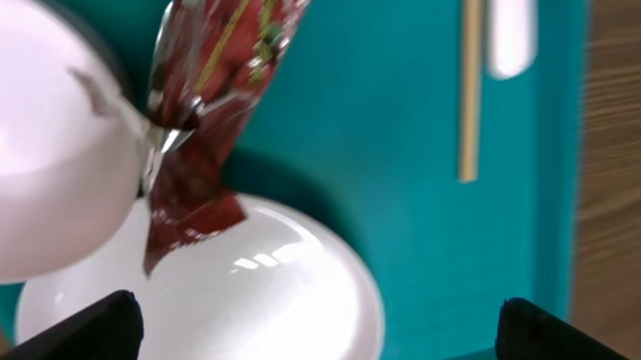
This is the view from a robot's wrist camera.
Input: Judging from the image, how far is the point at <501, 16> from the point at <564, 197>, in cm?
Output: Approximately 10.2 cm.
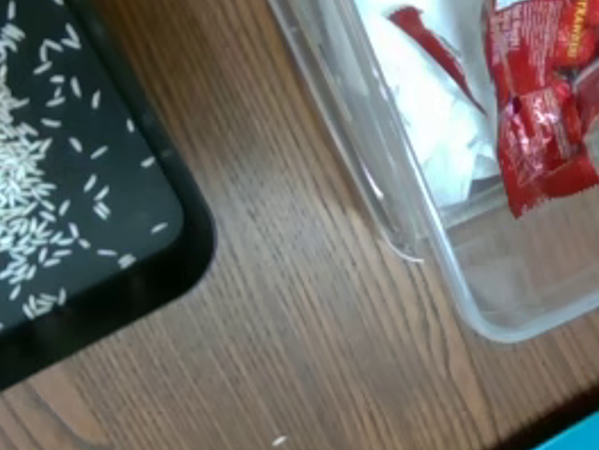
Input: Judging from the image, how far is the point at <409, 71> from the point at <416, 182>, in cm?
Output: Approximately 6.2 cm.
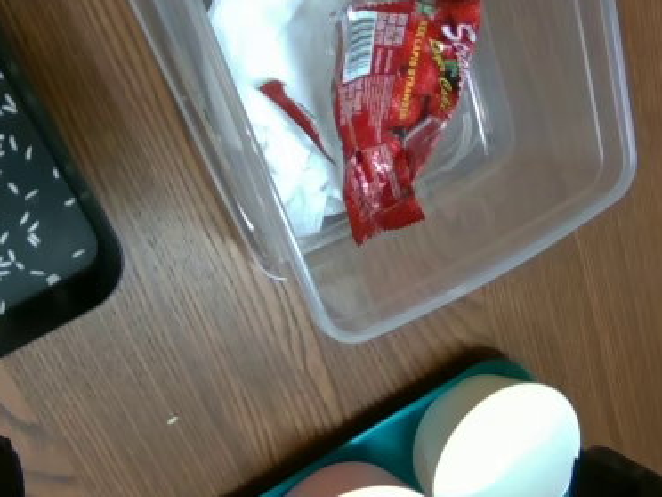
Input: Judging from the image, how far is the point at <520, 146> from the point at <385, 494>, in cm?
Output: Approximately 22.7 cm.
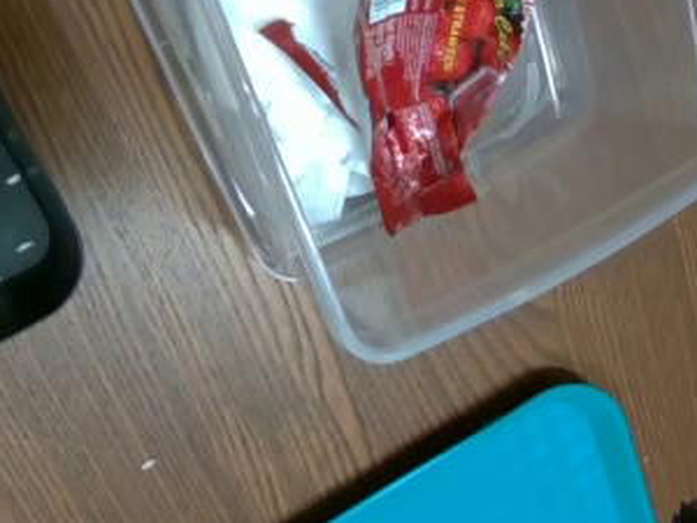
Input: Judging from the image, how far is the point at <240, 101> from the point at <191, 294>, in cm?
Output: Approximately 10.4 cm.
